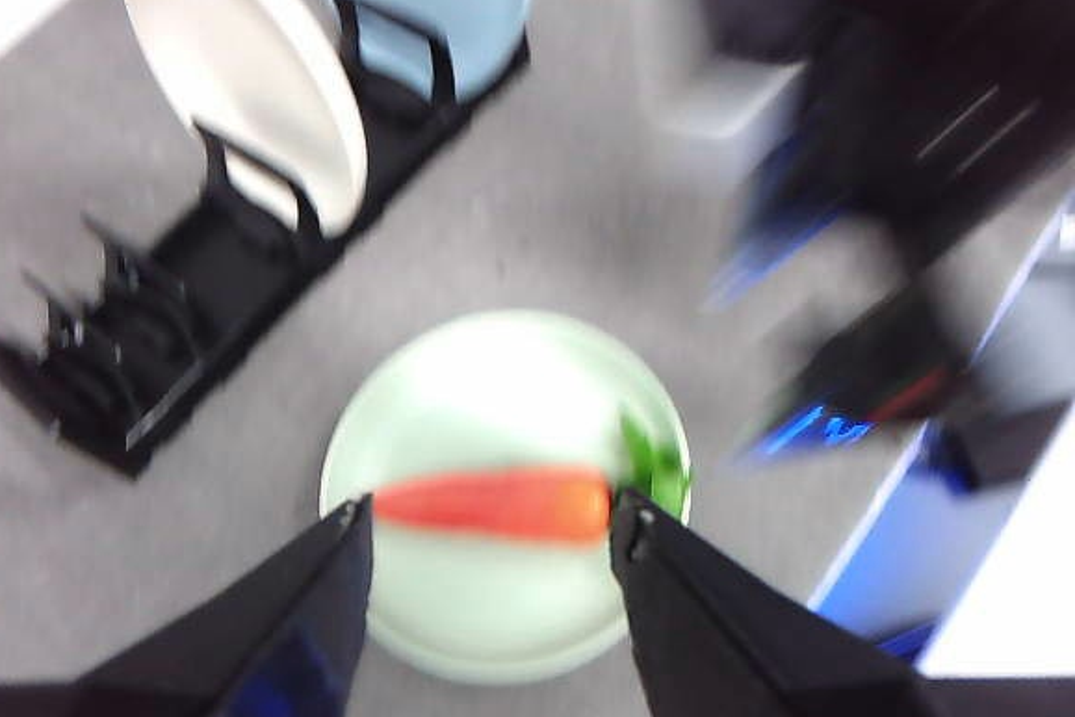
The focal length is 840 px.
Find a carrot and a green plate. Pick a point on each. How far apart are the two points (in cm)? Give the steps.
Carrot: at (557, 504), depth: about 43.5 cm
Green plate: at (504, 389), depth: about 50.2 cm
Offset across the image: about 6.2 cm
Depth offset = 50.2 - 43.5 = 6.7 cm
Straight-line distance = sqrt(offset across the image^2 + depth offset^2) = sqrt(6.2^2 + 6.7^2) = 9.1 cm
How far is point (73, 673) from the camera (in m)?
0.473
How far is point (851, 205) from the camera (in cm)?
24.7
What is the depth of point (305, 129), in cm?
52.2
